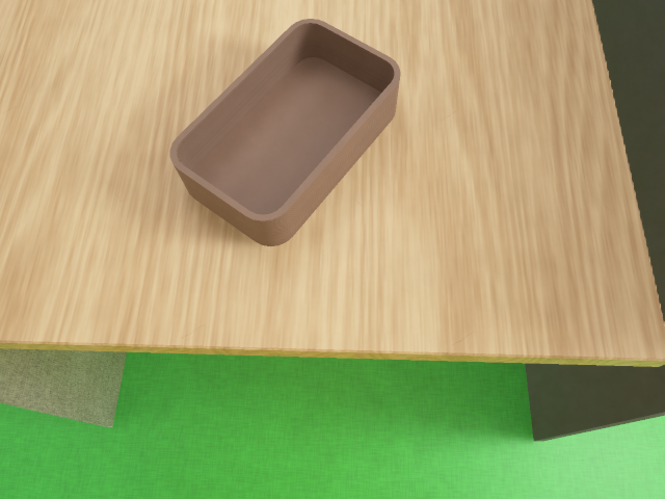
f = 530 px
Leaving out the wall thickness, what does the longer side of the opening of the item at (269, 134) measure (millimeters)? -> 229
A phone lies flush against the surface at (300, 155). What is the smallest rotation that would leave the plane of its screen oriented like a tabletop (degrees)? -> 0
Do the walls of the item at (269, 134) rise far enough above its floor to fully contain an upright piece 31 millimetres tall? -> yes
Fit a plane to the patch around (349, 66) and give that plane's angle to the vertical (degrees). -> 0
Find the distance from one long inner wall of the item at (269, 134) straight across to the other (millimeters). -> 132
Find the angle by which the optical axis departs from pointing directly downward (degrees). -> 24
